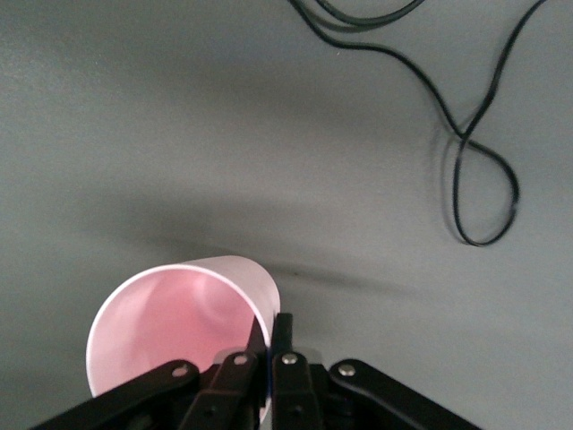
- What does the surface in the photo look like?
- It is a plain, smooth grey surface with some soft shadows on it.
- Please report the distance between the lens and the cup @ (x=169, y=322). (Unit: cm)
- about 18.3 centimetres
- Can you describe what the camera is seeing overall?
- A black gripper at the bottom of the view is at the rim of a pink cup. Behind it is a mostly bare grey surface, with a black cable running in from the top.
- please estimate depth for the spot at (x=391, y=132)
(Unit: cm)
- about 23.7 centimetres
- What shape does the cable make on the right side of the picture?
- It crosses over itself to form a teardrop-shaped loop.
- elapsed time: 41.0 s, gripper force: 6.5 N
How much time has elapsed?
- The elapsed time is 41.0 s.
